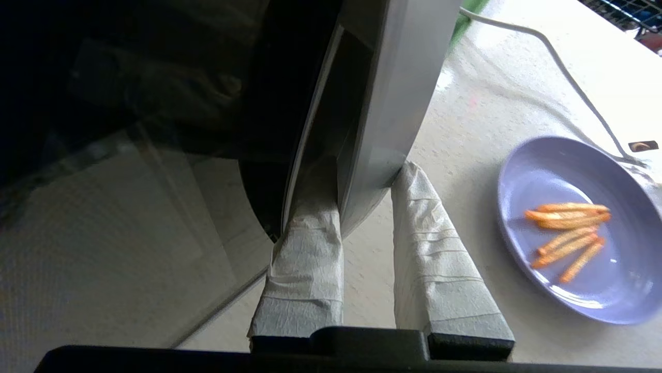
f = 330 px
Measured in 3D, the distance from the spot at (632, 264) to the spot at (487, 108) is 0.213 m.
From the viewpoint of this photo, the spot at (603, 70) is 0.453 m away.
Measured point to point, the spot at (529, 37) and the spot at (515, 191) are 0.246 m apart.
The distance from the camera to the spot at (632, 264) is 0.332 m.
The spot at (487, 108) and the spot at (529, 37) differ in depth, and the closer of them is the spot at (487, 108).
